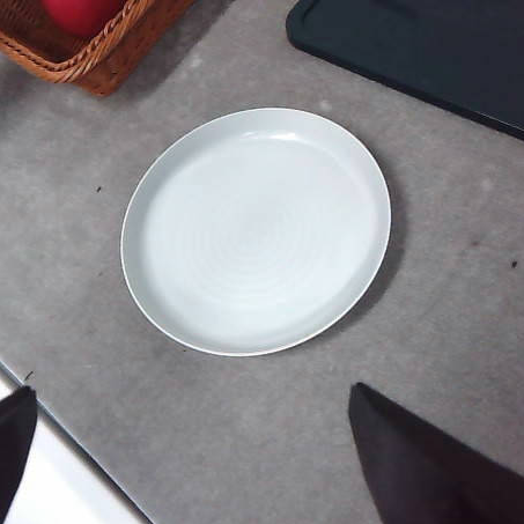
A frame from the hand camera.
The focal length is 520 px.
Quick check: the dark tray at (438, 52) or the grey plate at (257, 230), which is closer to the claw?

the grey plate

